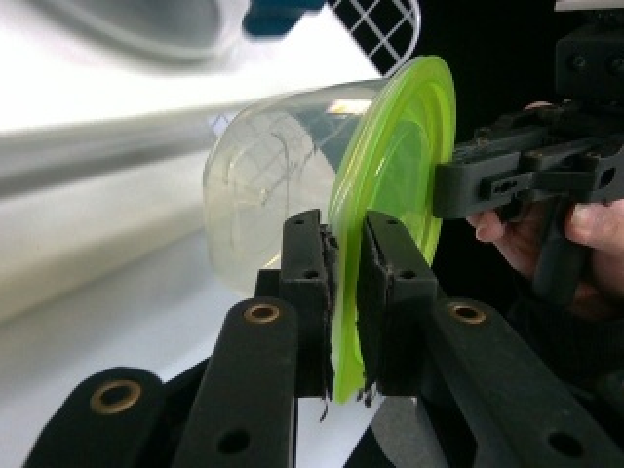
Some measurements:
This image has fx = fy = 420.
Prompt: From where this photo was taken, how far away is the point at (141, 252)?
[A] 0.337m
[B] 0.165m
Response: [A]

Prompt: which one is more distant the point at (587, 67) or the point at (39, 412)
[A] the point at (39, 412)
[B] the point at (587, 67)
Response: [A]

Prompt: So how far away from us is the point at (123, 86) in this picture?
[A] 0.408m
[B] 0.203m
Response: [A]

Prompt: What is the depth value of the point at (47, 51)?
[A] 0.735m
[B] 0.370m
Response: [B]

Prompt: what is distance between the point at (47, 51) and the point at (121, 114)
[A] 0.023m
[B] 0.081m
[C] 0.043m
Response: [B]

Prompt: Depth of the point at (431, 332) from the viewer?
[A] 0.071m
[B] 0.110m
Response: [A]

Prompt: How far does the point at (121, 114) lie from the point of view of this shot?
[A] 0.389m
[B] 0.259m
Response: [A]

